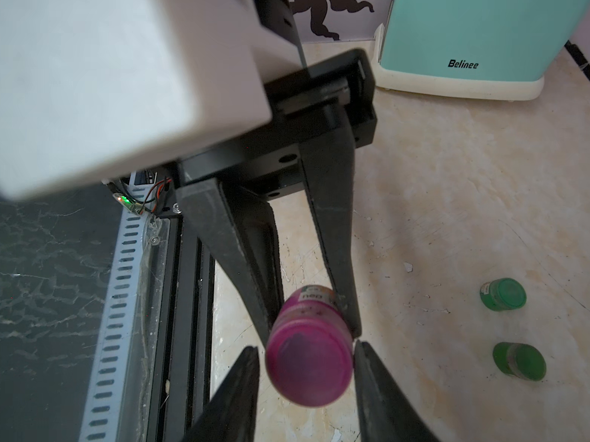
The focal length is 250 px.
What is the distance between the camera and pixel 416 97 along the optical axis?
1.476 feet

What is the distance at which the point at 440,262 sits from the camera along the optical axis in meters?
0.339

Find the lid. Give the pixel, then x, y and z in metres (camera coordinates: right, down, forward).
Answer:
(310, 367), at (0.006, 0.050, 0.094)

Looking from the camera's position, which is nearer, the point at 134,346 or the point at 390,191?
the point at 134,346

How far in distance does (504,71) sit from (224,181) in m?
0.492

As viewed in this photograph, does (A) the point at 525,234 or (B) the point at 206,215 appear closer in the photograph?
(B) the point at 206,215

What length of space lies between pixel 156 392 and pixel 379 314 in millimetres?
271

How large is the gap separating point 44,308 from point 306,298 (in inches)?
15.30

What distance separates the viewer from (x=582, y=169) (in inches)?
15.33

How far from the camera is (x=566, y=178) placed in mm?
384

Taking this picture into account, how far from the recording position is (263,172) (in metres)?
0.108

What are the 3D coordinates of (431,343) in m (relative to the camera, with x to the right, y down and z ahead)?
(0.166, 0.138, 0.304)

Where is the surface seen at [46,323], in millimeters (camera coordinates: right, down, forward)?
(-300, 115, 321)

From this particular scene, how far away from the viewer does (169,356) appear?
0.313 meters

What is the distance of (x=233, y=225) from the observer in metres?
0.100

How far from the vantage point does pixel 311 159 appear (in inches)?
3.55

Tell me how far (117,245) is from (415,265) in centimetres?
40.6

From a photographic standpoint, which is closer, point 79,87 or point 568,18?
point 79,87
